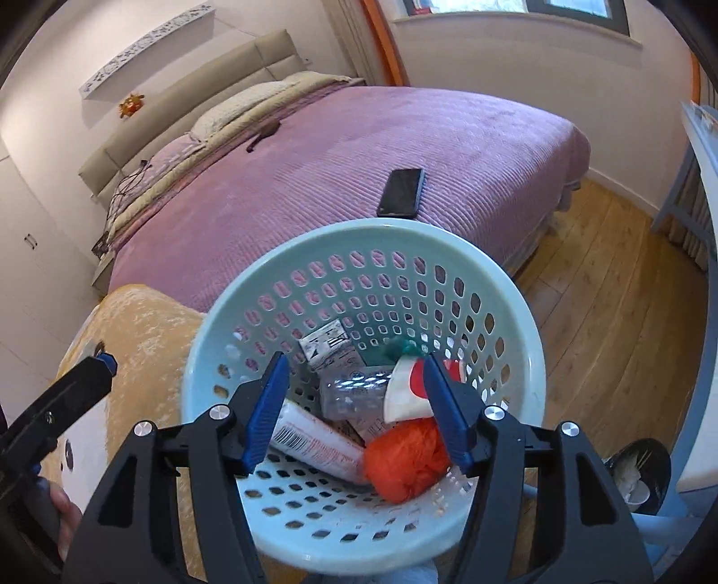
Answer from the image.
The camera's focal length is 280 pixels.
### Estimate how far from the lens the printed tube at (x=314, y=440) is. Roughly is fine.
24 cm, roughly.

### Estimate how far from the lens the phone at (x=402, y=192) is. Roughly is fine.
53 cm, roughly.

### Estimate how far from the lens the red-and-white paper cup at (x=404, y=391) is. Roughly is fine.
25 cm, roughly.

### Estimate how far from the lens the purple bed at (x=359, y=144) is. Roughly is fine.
74 cm, roughly.

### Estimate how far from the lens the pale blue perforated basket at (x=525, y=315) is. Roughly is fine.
15 cm, roughly.

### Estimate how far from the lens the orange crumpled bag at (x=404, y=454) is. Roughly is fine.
22 cm, roughly.

